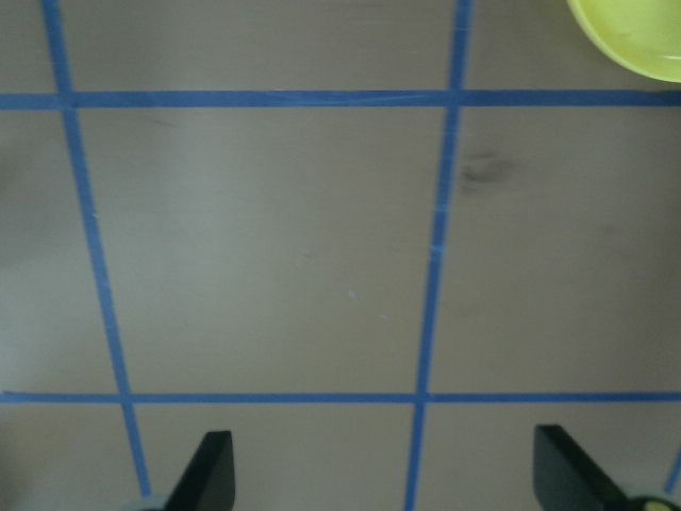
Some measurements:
Estimate the distance from the camera to point [376, 35]. Answer: about 11.6 in
Work out how far point [28, 396] is from point [114, 249]. Answer: about 6.5 in
Say how far point [583, 225] is from point [185, 424]. Answer: about 13.9 in
Find the depth of point [28, 396]. Answer: about 16.0 in
Can you tell how far point [114, 249] is from the camera? Answer: about 13.8 in
Which is closest to the camera between point [394, 184] and point [88, 366]? Answer: point [394, 184]
